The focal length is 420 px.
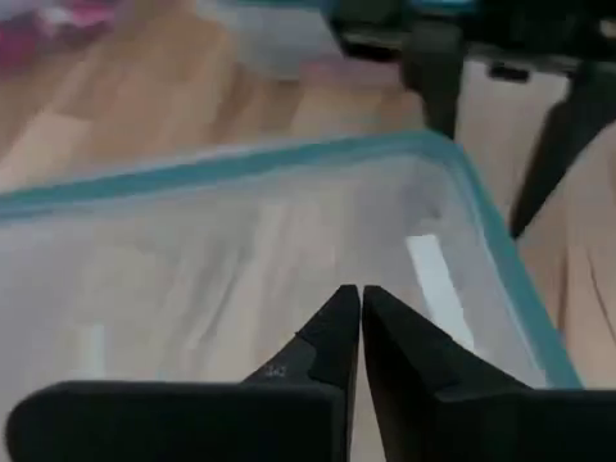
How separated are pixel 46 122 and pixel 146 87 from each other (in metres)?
0.068

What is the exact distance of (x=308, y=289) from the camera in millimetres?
225

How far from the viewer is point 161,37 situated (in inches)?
12.54

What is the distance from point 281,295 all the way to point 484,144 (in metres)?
0.168

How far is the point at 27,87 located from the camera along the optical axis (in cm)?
29.3

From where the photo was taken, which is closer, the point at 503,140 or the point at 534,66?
the point at 534,66

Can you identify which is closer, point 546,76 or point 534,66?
point 534,66

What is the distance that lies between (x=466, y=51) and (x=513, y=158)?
11.1cm

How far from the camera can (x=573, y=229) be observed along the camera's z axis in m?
0.243

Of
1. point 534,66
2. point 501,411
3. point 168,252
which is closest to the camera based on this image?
point 501,411

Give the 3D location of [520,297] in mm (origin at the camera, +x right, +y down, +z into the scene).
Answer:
(116, 36, 220)

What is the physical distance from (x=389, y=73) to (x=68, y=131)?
221 millimetres

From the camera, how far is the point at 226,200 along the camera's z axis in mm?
252

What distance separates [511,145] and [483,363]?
247 mm

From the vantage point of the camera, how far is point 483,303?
221 mm

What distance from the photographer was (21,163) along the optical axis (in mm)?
264

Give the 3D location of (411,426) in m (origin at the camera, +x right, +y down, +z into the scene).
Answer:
(0.017, 0.032, 0.066)

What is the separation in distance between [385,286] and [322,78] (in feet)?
0.532

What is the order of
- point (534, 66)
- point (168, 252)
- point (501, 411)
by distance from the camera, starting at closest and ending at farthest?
point (501, 411) → point (534, 66) → point (168, 252)

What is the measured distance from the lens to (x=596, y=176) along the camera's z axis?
10.26 inches

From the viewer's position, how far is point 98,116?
0.925 feet

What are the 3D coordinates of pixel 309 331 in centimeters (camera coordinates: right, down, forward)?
(0.0, 1.9, 7.9)
